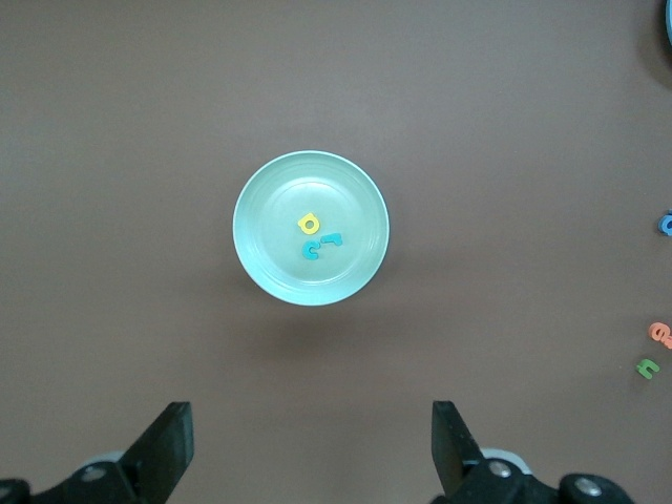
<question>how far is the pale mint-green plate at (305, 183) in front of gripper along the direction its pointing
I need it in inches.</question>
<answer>That'd be 14.6in.</answer>
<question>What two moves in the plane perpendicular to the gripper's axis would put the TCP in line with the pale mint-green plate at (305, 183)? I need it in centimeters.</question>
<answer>Move 3.4cm to the left and 12.4cm up.</answer>
